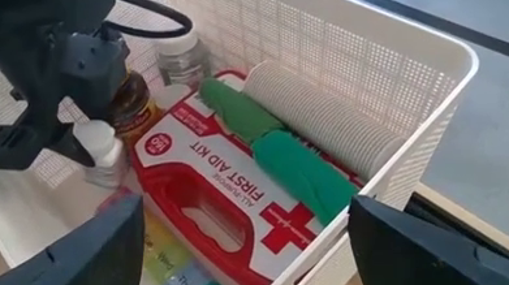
The left/right gap between the gripper fingers and the small white bottle at column 94, row 133 measures 13.8 centimeters left.
Measured from the camera, the small white bottle at column 94, row 133 is 43.9 centimeters away.
